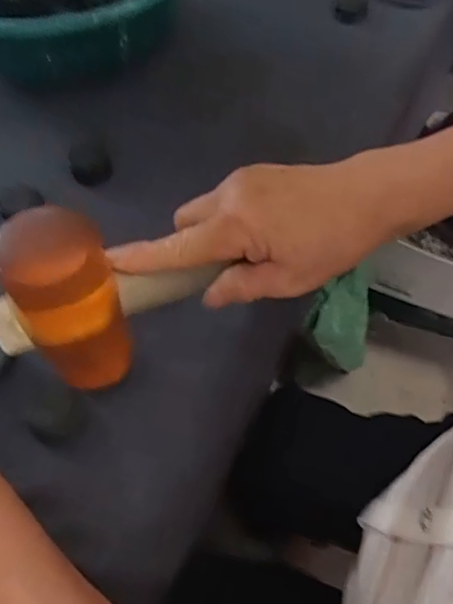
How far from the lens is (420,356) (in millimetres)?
952

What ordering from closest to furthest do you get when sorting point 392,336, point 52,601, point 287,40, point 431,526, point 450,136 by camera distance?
1. point 52,601
2. point 431,526
3. point 450,136
4. point 287,40
5. point 392,336

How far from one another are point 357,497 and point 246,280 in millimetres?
249

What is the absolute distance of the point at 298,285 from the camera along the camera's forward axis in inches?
11.98

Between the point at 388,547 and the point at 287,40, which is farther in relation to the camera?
the point at 287,40

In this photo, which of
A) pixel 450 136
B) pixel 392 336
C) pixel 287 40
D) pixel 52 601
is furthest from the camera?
pixel 392 336

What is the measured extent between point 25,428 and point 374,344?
0.727 metres

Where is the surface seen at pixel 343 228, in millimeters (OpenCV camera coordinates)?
(59, -36, 288)

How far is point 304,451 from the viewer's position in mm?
472

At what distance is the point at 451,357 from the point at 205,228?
0.769 metres

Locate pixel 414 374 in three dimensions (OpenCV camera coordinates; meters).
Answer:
(0.315, 0.123, 0.935)

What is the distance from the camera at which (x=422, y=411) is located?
2.970 feet

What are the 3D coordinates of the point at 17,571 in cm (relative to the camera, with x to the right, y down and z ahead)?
(-9.4, 12.1, 24.9)

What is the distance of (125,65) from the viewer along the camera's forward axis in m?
0.547

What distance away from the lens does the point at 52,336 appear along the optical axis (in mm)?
300

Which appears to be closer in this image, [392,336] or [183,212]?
[183,212]

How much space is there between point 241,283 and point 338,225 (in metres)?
0.062

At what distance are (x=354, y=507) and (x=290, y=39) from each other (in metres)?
0.485

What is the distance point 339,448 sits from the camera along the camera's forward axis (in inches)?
18.57

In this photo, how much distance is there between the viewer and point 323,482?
0.467 m

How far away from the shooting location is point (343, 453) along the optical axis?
0.471 m

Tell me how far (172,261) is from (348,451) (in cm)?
25.8

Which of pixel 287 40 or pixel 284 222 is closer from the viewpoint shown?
pixel 284 222
